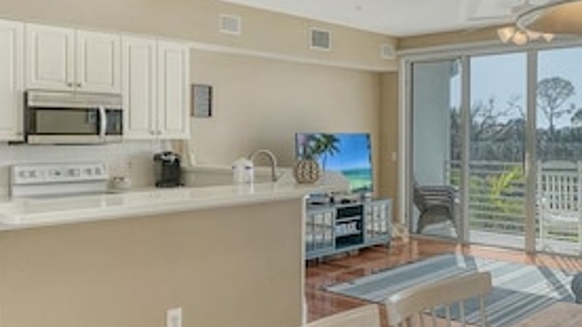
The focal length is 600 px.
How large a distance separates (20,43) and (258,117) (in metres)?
2.58

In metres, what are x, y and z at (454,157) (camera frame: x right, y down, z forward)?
(2.03, -0.08, 7.21)

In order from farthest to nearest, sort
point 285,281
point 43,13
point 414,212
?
point 414,212 → point 43,13 → point 285,281

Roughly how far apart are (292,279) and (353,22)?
380 centimetres

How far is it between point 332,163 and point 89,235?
13.7 feet

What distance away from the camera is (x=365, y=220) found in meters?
6.72

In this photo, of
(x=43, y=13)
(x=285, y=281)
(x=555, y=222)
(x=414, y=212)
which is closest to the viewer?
(x=285, y=281)

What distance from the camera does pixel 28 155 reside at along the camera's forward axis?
4.86 meters

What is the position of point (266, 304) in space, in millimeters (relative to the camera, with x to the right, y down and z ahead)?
(-115, 790, 3465)

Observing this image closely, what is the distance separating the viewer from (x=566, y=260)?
602cm

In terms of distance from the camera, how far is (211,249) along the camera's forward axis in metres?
3.20

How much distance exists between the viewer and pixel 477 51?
6874 mm

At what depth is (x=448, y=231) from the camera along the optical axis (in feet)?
23.7

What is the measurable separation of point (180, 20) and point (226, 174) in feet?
4.62

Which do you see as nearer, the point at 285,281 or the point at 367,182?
the point at 285,281

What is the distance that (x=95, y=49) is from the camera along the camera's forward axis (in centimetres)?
486

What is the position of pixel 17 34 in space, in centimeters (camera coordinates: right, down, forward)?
(-188, -91, 448)

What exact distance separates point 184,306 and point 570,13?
2.28 m

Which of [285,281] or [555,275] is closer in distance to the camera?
[285,281]

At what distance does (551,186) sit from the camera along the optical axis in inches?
248

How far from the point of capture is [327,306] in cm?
471

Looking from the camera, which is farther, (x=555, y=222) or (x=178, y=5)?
(x=555, y=222)

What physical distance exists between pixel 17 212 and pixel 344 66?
517 centimetres
